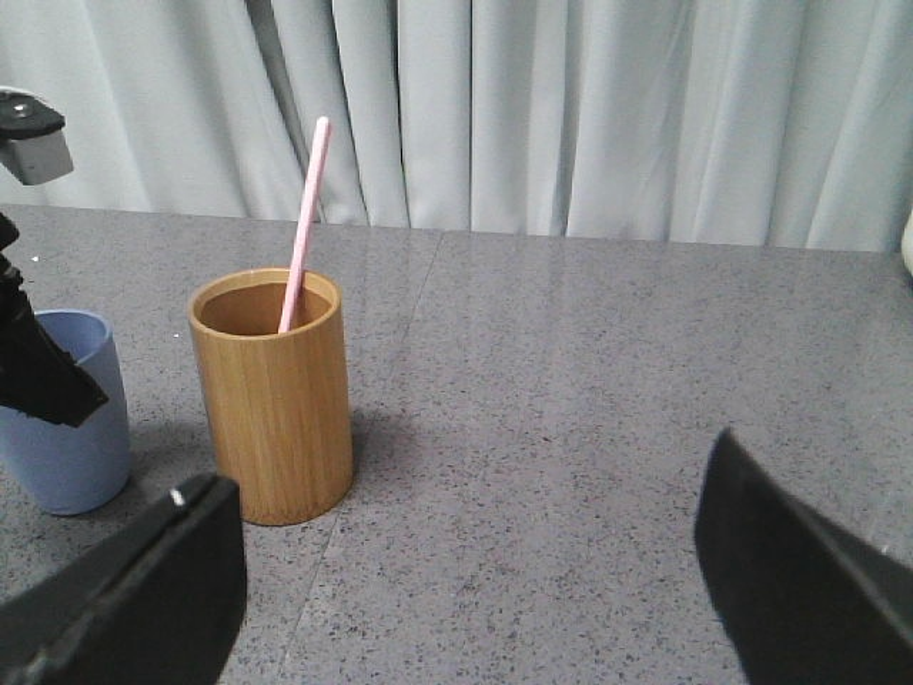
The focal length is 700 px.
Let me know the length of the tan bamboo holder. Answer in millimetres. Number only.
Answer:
150
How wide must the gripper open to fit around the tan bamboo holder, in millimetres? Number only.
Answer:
76
